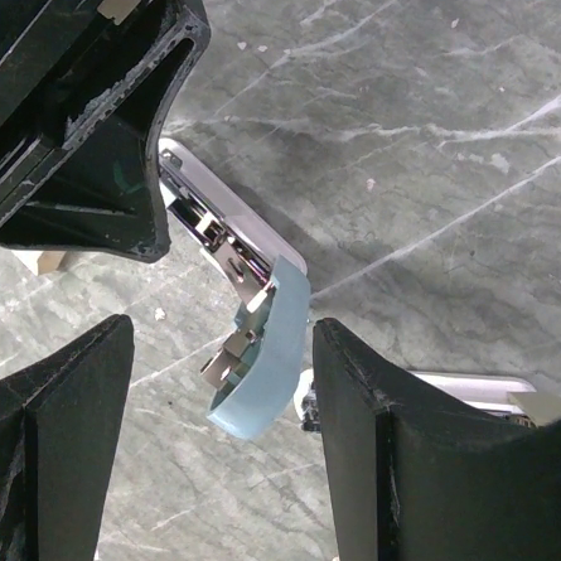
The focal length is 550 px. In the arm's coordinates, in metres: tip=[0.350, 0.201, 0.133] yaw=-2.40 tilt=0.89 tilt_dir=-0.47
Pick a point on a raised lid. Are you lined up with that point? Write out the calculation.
Raised lid: at (266, 364)
Spot straight below the gripper: (281, 307)
Error right in the image ≈ 0.008 m, after correcting for the viewing angle (in raw pixels, the point is left of the landing spot)
Error up in the image ≈ -0.012 m
Image right, in the arm's axes = (cos(yaw), sin(yaw)) = (cos(-2.40), sin(-2.40)) = (-0.737, -0.675)
Image up, in the arm's axes = (-sin(yaw), cos(yaw)) = (0.675, -0.737)
Move = error right × image right + error up × image up = 0.008 × (-0.737, -0.675) + (-0.012) × (0.675, -0.737) = (-0.014, 0.003) m
New position = tip + move = (0.350, 0.201) + (-0.014, 0.003) = (0.336, 0.204) m
Distance to move = √((-0.014)² + 0.003²) = 0.014 m
Lined up (within 0.02 m)? 0.014 < 0.02, so yes
